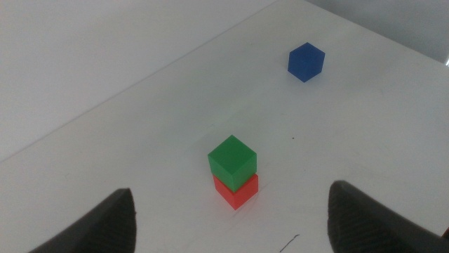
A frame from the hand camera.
> How far apart sideways are the gripper tips and the red cube at (x=237, y=191), and in what direction?
right by 17 mm
> The red cube at (x=237, y=191) — how far ahead of the fingertips along the approach axis?
317 mm
> Along the approach direction, how far must the gripper still advance to reach the green cube at (x=233, y=161)?
302 mm
